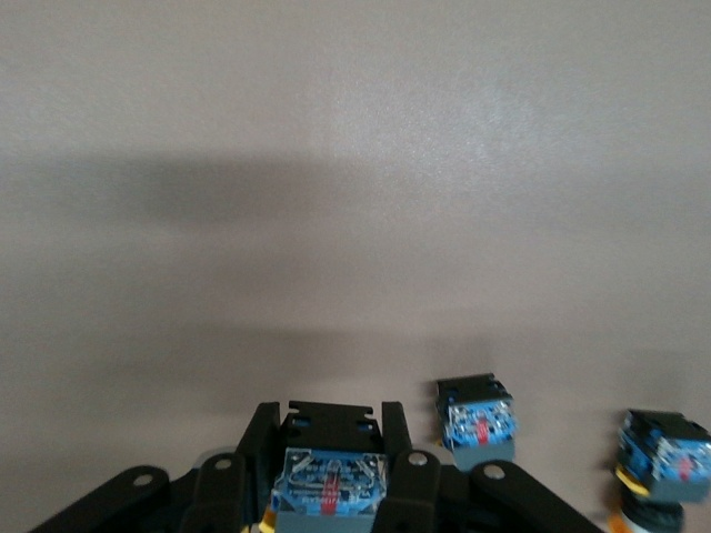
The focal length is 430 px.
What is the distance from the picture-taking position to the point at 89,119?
0.194 m

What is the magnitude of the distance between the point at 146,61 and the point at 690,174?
26.4 cm

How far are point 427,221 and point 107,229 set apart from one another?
15.6cm

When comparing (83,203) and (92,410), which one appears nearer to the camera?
(83,203)

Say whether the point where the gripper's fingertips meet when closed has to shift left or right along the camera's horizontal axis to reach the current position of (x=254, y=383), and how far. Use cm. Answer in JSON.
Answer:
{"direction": "left", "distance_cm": 4.5}

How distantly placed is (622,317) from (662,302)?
22 millimetres

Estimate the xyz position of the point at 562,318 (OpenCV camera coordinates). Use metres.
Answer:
(0.109, 0.027, 0.228)

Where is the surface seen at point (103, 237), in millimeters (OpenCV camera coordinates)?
(-124, -15, 208)

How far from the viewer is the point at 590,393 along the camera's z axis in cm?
24.1

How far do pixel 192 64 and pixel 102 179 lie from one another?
0.224ft

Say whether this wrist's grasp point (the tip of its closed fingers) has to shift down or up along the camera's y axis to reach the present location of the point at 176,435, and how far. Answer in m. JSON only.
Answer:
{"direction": "down", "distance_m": 0.033}

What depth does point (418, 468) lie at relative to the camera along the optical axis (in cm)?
11.2

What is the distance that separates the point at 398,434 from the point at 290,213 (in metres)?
0.118

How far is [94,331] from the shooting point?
8.65 inches

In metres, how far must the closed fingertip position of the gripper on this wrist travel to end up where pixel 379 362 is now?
0.071

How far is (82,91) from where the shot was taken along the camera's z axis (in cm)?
19.1

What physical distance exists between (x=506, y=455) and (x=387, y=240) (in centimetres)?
12.4

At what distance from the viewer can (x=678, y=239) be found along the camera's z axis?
8.67 inches

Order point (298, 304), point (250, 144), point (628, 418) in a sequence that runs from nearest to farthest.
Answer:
point (250, 144) < point (298, 304) < point (628, 418)

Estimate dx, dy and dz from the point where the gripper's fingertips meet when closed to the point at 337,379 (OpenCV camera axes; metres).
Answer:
(-0.001, 0.000, 0.068)

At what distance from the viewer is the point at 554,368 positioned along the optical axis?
0.236 meters

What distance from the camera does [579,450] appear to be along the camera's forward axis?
25.0 cm

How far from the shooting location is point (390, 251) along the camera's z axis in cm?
21.6

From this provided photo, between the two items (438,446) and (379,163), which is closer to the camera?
(379,163)

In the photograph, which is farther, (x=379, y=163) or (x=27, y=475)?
(x=27, y=475)

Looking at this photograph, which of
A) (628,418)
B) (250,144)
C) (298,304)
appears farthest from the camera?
(628,418)

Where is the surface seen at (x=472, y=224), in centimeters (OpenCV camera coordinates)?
(5.7, -2.2, 21.4)
